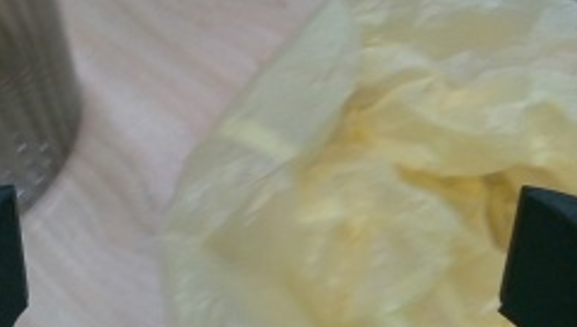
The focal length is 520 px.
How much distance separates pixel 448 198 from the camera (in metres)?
0.24

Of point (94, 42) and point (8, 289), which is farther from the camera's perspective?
point (94, 42)

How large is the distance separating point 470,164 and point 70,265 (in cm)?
18.2

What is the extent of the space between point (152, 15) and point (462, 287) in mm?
237

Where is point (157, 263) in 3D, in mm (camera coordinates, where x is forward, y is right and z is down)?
(233, -60, 46)

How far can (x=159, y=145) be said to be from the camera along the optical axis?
270mm

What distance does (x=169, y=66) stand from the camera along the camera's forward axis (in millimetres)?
302

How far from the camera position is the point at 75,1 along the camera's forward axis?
1.082ft

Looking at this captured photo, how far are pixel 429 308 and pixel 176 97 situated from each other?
0.553 ft

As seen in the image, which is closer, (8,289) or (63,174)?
(8,289)

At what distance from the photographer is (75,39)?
0.31m

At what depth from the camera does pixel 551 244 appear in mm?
86

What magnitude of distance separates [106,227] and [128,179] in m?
0.03

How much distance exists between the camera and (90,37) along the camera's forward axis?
31.2 cm

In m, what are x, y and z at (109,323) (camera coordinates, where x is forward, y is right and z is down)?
(0.216, -0.077, 0.069)

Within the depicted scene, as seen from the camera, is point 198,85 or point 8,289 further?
point 198,85

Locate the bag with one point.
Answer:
(381,232)

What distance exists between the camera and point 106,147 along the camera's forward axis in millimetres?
267
